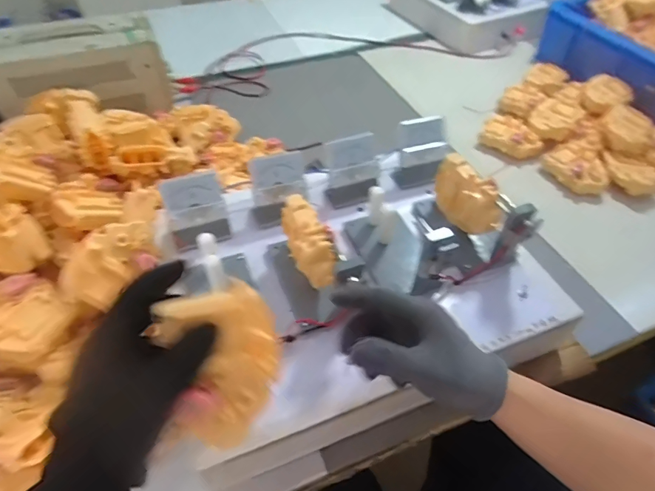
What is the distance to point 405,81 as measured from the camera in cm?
104.7

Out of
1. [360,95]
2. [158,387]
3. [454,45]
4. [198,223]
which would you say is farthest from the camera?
[454,45]

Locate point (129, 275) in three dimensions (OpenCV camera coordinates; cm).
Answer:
(-20.6, 3.1, 44.3)

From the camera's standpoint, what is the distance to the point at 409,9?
1.094m

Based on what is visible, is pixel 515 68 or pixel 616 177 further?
pixel 515 68

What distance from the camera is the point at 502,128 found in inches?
28.83

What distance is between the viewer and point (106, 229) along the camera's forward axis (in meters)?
0.438

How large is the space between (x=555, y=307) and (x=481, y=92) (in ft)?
2.377

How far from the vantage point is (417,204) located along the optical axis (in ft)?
1.761

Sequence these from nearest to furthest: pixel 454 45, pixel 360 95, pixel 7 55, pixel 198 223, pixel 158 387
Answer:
1. pixel 158 387
2. pixel 198 223
3. pixel 7 55
4. pixel 360 95
5. pixel 454 45

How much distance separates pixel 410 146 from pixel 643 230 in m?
0.419

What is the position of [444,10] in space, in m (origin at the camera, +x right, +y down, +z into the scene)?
(0.279, -0.558, 1.014)

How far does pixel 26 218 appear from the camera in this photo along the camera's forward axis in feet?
1.444

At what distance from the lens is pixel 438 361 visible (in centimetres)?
29.7

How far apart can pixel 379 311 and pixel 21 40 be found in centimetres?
70.6

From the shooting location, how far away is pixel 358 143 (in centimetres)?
52.2

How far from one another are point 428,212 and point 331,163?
0.436 feet

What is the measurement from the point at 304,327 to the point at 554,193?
0.495m

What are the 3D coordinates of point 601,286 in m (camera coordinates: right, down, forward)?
(0.500, 0.075, 0.779)

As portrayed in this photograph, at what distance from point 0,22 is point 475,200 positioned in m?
2.531

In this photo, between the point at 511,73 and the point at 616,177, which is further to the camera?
the point at 511,73

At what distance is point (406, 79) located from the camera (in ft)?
3.427
